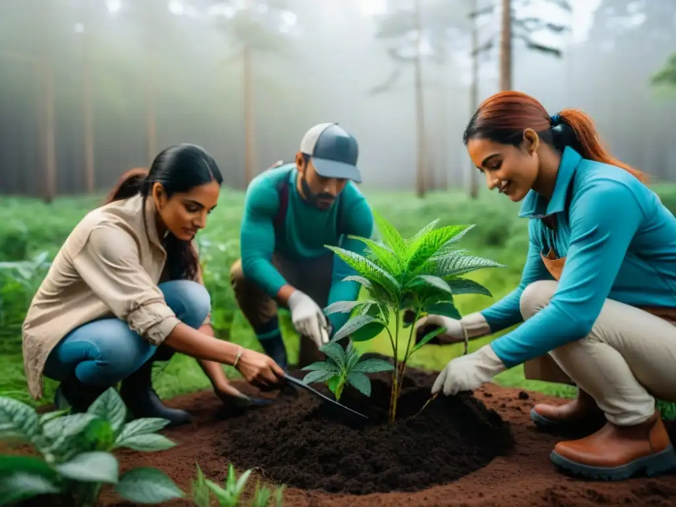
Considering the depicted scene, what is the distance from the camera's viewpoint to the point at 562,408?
178cm

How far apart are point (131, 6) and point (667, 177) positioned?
4.65m

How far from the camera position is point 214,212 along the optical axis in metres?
5.02

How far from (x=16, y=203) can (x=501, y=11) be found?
4.20 meters

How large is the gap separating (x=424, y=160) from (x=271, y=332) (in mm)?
3360

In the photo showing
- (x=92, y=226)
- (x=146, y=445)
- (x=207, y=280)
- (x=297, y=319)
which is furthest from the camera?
(x=207, y=280)

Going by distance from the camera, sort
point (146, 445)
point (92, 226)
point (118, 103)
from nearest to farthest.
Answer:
point (146, 445) < point (92, 226) < point (118, 103)

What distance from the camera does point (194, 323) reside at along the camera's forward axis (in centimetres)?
196

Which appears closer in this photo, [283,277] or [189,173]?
[189,173]

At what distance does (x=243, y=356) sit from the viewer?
161 centimetres

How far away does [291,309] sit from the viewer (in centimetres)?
209

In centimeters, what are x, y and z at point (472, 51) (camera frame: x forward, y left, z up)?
(419, -99, 148)

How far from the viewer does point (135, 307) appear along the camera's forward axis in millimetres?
1595

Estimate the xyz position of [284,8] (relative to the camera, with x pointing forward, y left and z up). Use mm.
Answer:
(5242, 495, 2252)

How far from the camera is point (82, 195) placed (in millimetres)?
5453

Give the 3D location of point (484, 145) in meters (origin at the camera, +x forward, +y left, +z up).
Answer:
(1.46, -0.38, 0.28)

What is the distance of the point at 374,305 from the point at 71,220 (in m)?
3.93

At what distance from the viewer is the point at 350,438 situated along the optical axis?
1.47 m

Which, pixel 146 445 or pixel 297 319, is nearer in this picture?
pixel 146 445

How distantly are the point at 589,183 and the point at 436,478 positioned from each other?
808mm

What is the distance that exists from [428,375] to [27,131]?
4497 mm

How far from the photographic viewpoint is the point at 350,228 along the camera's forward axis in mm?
2324
